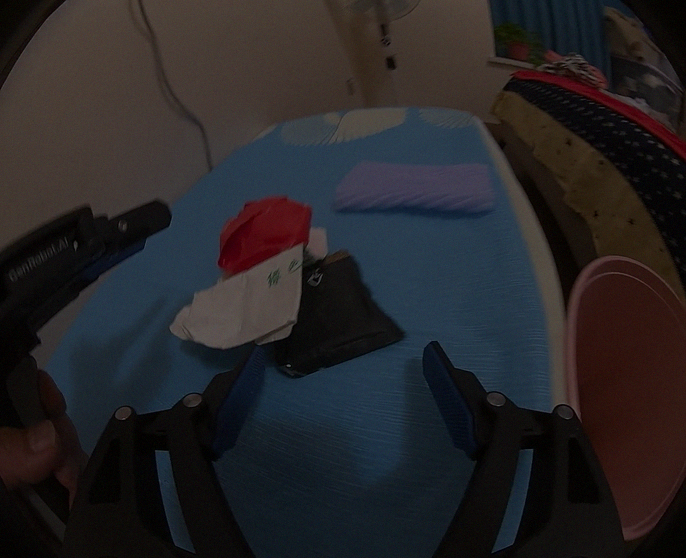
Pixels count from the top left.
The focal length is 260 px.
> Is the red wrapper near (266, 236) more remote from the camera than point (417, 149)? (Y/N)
N
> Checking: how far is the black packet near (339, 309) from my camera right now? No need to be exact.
16 centimetres
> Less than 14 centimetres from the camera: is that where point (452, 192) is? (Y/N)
N
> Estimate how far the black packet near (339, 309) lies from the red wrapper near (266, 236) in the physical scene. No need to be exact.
7 centimetres
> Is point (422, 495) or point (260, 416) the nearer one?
point (422, 495)
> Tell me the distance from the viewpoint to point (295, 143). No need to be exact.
43 centimetres
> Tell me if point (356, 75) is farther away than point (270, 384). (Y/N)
Y
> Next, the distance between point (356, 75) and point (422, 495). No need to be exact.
161 centimetres
